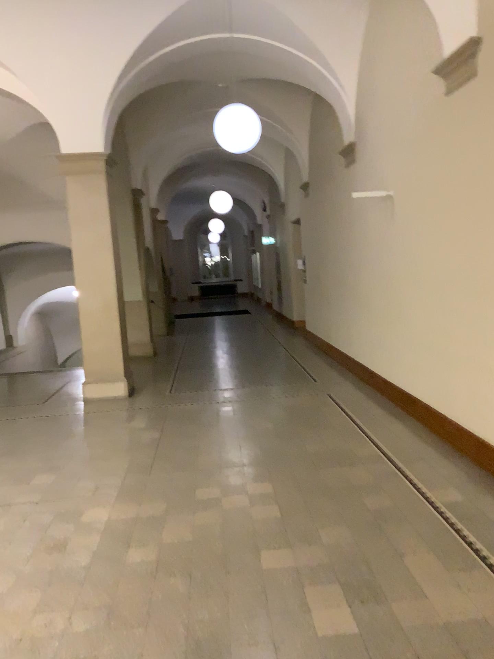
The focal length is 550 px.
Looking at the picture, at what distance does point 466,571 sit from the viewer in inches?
116

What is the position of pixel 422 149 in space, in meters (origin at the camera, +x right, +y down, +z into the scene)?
(1.56, -1.53, 4.84)

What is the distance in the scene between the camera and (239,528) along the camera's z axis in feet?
11.6

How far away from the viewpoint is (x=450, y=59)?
13.5 ft

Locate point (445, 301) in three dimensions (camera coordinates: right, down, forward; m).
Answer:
(1.72, -0.18, 4.72)

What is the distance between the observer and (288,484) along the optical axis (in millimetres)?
4180

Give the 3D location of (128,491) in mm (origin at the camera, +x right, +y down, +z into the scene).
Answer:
(-903, 1304, 4199)

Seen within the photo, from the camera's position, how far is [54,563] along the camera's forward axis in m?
3.23

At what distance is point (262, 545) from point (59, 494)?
1792 millimetres

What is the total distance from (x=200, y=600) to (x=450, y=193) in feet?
11.8

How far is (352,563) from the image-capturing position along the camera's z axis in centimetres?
306

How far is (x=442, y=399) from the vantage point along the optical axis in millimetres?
4906

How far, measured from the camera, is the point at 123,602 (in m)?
2.83

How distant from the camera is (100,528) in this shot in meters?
3.65

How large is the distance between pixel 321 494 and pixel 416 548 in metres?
0.91

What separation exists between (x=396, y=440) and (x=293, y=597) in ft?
7.92
